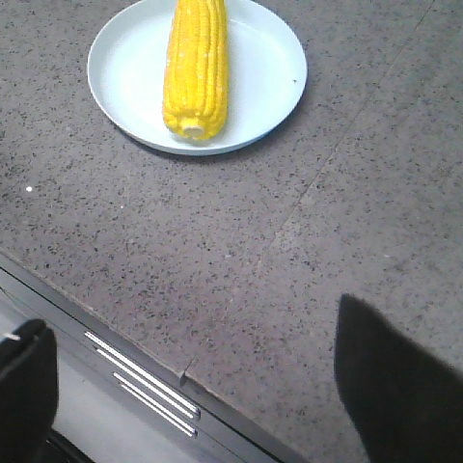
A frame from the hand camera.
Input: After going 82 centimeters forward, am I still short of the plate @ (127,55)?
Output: No
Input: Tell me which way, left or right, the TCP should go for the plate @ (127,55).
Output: Left
